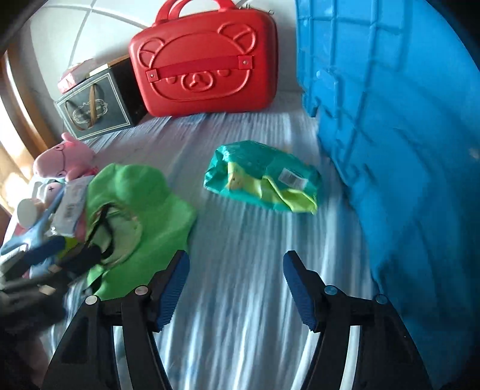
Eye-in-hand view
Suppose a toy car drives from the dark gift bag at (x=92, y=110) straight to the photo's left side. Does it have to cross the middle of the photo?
No.

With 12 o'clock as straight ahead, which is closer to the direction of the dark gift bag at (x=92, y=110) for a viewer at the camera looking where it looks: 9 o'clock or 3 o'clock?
9 o'clock.

